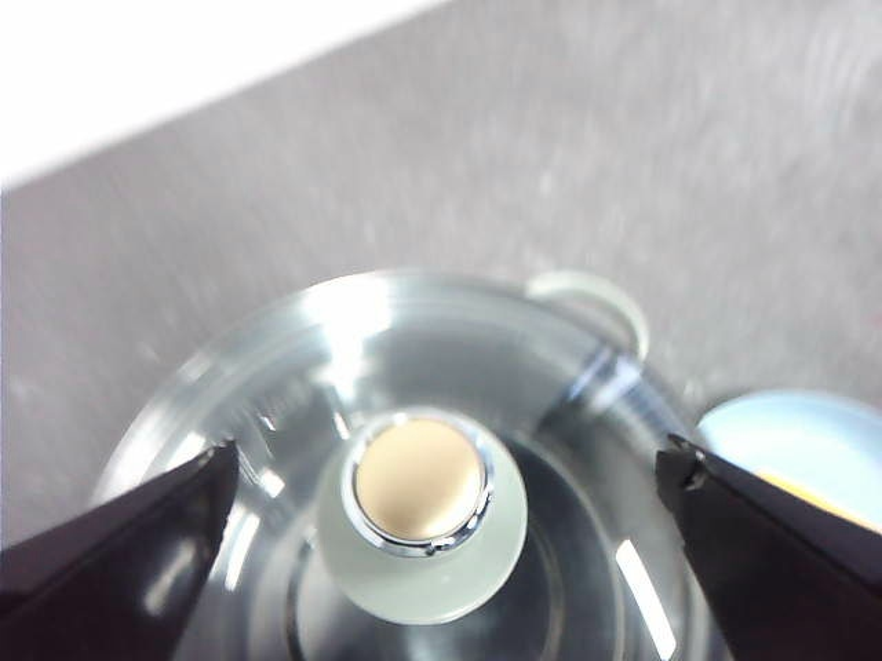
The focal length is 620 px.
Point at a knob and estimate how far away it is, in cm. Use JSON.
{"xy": [421, 517], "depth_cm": 18.4}
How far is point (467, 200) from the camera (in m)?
0.529
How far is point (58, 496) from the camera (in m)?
0.386
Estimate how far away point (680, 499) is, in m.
0.124
